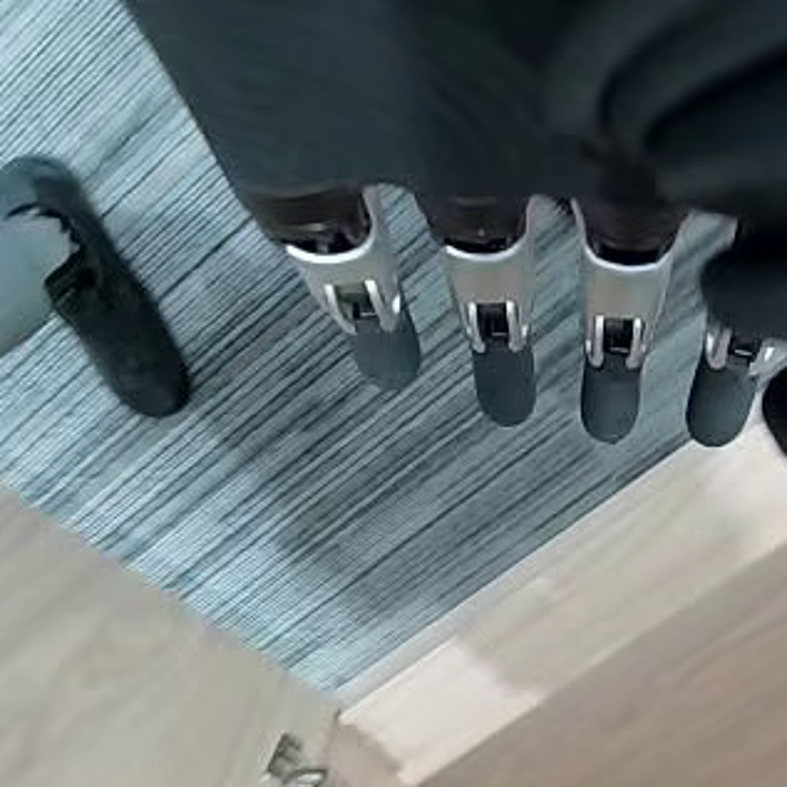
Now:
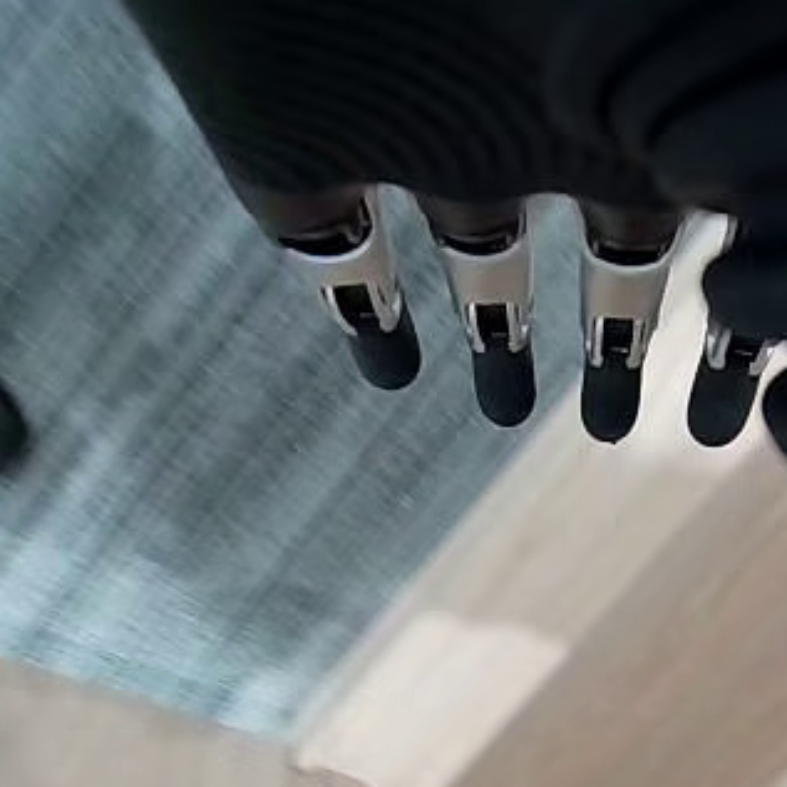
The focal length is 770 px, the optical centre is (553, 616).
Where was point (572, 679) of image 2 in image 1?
[555, 712]
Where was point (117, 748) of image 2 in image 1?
[223, 675]
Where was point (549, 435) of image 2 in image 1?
[588, 526]
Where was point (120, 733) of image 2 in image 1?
[226, 665]
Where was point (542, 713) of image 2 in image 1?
[527, 731]
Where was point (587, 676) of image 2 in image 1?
[567, 713]
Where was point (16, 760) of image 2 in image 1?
[160, 668]
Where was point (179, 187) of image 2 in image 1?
hidden
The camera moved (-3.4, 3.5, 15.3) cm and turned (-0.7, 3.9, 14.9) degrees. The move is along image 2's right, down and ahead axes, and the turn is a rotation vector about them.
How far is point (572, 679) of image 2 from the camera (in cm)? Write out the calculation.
In image 1: (555, 712)
Lens distortion: small
Without the rotation = (555, 712) rotated by (0.7, -3.9, -14.9) degrees = (527, 706)
Disparity in x = 527 - 572 = -45 px
Pixels from centre = 527 - 553 = -26 px
Depth = (focal length * move right - pixels from centre * move ahead) / disparity = (770 * (-3.4) - (-26) * 15.3) / (-45) = (-2618 - (-397.8)) / (-45) = -2220.2 / (-45) = 49.3 cm
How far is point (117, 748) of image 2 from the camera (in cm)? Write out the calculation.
In image 1: (223, 675)
Lens distortion: small
Without the rotation = (223, 675) rotated by (0.7, -3.9, -14.9) degrees = (186, 760)
Disparity in x = 186 - 117 = 69 px
Pixels from centre = 186 - 553 = -367 px
Depth = (focal length * move right - pixels from centre * move ahead) / disparity = (770 * (-3.4) - (-367) * 15.3) / 69 = (-2618 - (-5615.1)) / 69 = 2997.1 / 69 = 43.4 cm
